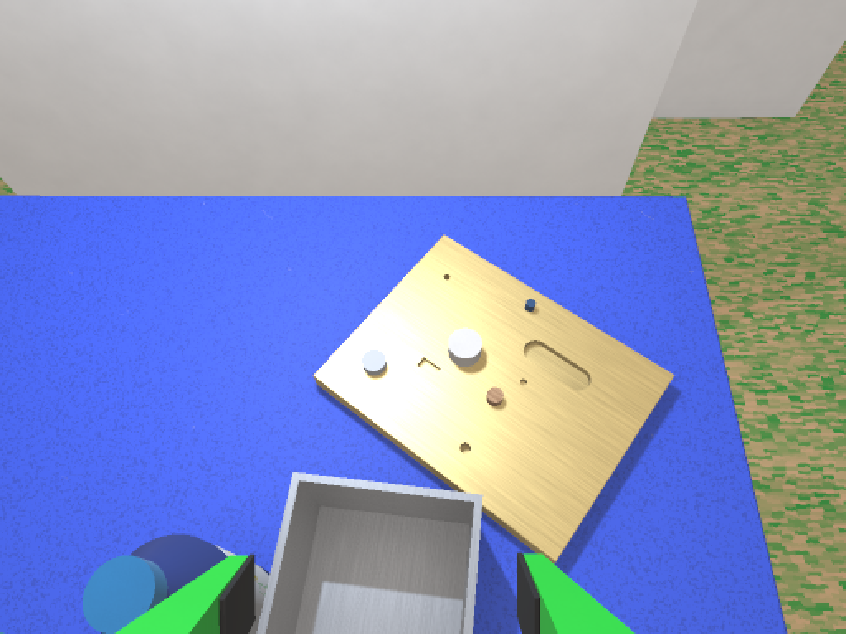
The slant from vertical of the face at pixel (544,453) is 90 deg.
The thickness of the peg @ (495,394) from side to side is 1.2cm.
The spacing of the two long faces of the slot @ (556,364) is 1.9cm.
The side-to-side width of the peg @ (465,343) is 2.5cm.
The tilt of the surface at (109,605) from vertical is 90 deg.
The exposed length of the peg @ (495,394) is 0.7cm.
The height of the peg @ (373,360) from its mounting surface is 0.8cm.
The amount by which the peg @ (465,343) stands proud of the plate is 1.5cm.
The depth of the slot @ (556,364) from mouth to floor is 0.6cm.
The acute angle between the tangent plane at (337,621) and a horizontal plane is 0 deg.
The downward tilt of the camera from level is 61 deg.
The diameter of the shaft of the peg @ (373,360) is 1.8cm.
